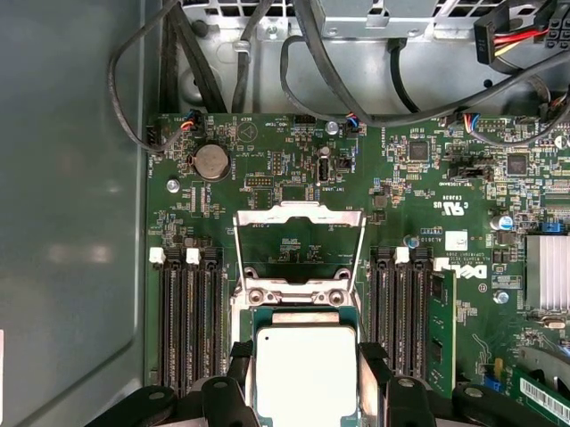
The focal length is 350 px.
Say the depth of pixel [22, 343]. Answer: around 11.8 centimetres
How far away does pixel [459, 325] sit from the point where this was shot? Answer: around 20.7 centimetres
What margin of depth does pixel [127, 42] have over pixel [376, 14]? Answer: around 4.9 centimetres
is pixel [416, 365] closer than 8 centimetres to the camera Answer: no
